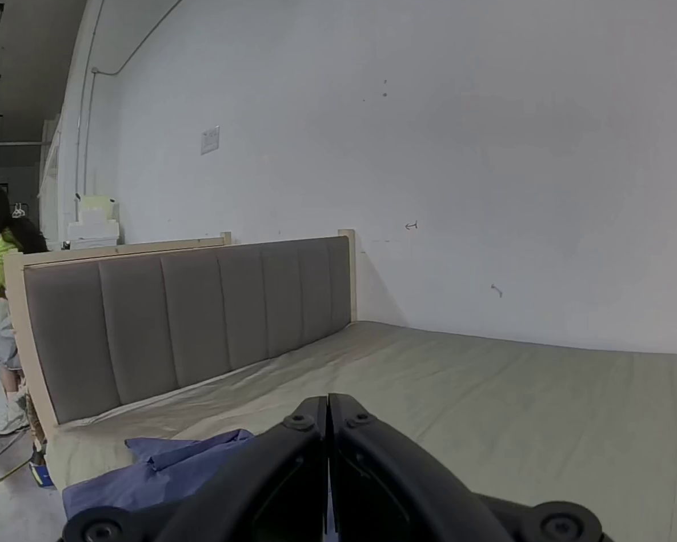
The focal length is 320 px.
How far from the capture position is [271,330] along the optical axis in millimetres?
996

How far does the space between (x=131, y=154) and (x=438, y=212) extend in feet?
11.299

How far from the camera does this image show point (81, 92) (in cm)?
310.2

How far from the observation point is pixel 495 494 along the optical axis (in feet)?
1.252

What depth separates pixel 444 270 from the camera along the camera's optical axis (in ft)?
3.816

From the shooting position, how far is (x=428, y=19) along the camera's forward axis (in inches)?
40.07

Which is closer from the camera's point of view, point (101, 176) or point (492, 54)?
point (492, 54)

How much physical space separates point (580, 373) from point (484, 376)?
0.941 ft

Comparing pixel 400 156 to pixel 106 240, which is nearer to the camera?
pixel 400 156

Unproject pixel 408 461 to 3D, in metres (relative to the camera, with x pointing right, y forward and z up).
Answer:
(0.017, 0.068, -0.045)

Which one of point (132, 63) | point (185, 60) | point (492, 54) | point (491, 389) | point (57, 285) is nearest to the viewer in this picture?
point (57, 285)

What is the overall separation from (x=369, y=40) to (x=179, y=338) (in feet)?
4.508

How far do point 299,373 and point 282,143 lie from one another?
1.183 m

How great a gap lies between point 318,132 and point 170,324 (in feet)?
3.586

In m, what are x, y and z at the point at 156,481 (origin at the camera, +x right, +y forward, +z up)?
(-0.280, 0.386, -0.330)

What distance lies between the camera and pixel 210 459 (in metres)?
0.470

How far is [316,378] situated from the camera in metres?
0.831

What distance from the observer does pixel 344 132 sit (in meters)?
1.340

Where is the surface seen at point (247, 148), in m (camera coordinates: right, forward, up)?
(-0.522, 1.733, 0.702)

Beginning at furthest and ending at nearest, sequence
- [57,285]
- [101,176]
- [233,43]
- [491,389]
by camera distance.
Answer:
1. [101,176]
2. [233,43]
3. [491,389]
4. [57,285]

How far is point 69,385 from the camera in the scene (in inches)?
20.73

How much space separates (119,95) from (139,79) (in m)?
0.913

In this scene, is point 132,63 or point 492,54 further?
point 132,63
